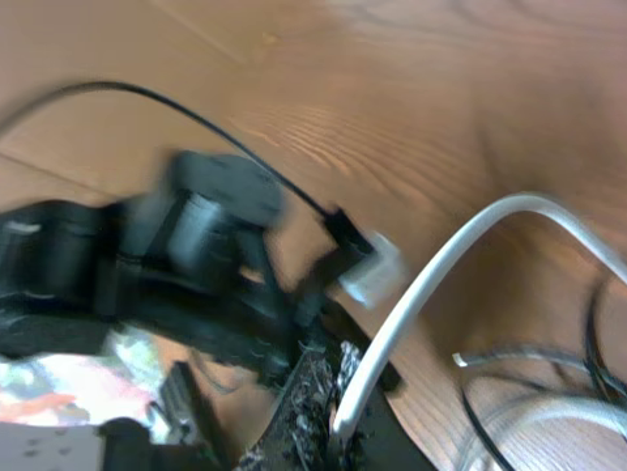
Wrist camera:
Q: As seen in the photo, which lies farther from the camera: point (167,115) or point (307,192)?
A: point (167,115)
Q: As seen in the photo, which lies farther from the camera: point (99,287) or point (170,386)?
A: point (170,386)
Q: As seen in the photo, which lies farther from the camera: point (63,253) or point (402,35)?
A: point (402,35)
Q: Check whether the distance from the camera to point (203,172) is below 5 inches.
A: no
